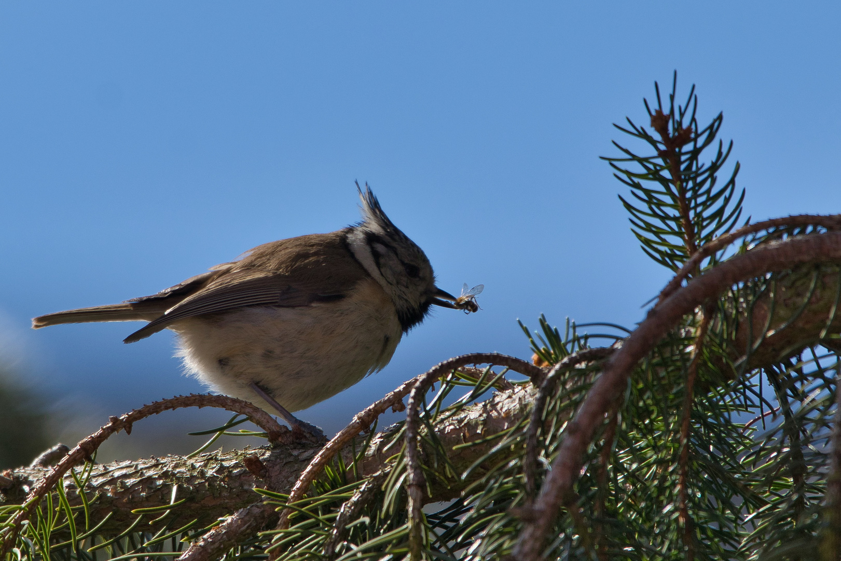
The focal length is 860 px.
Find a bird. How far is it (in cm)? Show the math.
Location: (291, 314)
Edges: (35, 328), (472, 301)
Size in the image = sqrt((472 - 35)^2 + (328 - 301)^2) = 438 px
Physical size: about 11.8 cm
Distance = focal length * physical size / size in the image = 860 * 11.8 / 438 = 23.2 cm
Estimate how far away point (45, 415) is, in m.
0.209
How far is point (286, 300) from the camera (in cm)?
23.0
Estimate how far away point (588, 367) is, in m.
0.110
